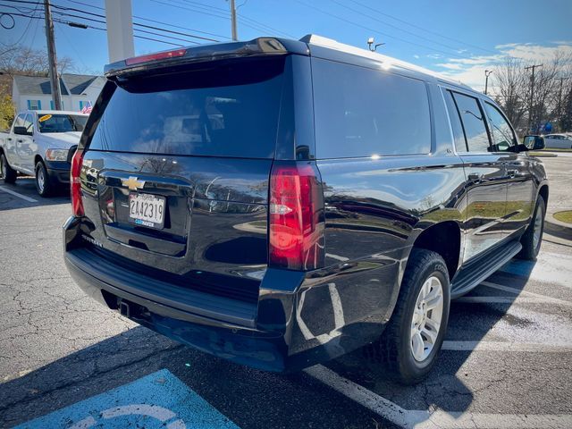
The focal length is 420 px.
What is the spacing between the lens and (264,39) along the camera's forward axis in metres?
1.88

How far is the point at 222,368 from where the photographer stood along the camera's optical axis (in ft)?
9.04

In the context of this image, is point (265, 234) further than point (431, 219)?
No

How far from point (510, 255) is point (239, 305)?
3394 mm

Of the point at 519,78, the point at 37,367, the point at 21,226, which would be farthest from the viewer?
the point at 519,78

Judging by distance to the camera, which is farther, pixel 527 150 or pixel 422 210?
pixel 527 150

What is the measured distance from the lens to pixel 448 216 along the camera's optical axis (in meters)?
2.77

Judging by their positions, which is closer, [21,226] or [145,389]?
[145,389]

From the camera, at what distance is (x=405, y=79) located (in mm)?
2691

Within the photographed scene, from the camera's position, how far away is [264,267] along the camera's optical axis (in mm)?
1877

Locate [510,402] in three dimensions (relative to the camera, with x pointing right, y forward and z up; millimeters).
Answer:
(1339, 2475, -1121)

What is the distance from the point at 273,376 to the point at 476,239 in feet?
6.51

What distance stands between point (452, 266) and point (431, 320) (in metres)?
0.59

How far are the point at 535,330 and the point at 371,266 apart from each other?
7.26ft

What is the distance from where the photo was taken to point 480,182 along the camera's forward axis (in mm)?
3268

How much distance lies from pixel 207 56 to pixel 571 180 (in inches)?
649

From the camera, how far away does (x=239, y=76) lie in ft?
6.84

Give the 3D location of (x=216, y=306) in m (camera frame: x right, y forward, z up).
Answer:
(-0.33, 1.96, -0.43)

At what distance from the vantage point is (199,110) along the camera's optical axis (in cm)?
225

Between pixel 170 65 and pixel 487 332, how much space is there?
10.1ft

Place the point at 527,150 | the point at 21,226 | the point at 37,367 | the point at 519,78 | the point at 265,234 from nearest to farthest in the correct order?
the point at 265,234 → the point at 37,367 → the point at 527,150 → the point at 21,226 → the point at 519,78

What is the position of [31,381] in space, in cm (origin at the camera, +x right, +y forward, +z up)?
(-158, 258, -104)

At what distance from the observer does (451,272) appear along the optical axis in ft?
10.6
